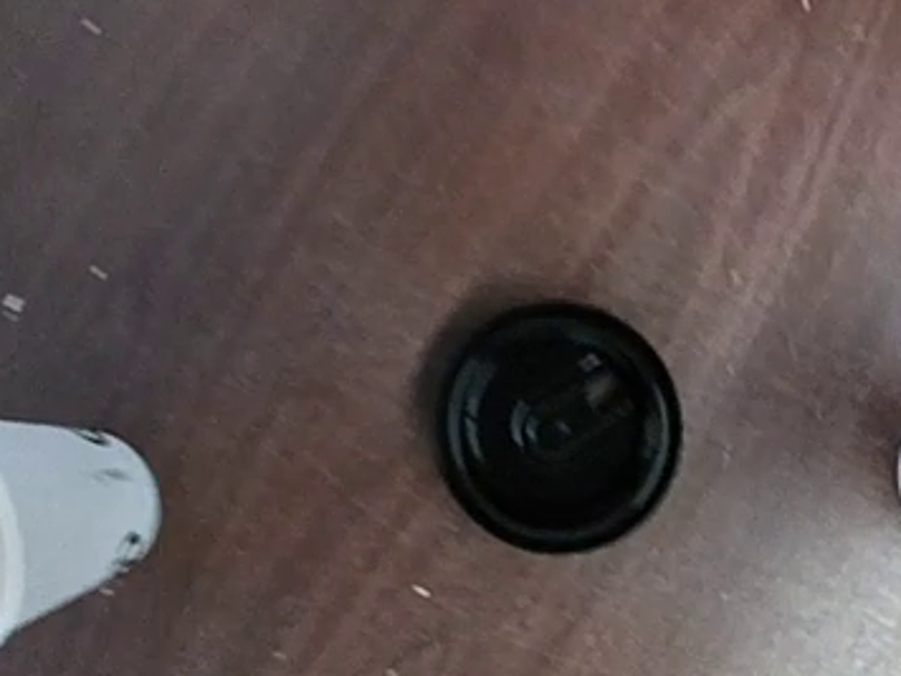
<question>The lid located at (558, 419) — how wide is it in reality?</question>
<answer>Something like 8.6 centimeters.</answer>
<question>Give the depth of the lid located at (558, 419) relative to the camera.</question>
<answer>Depth: 30.8 centimeters.</answer>
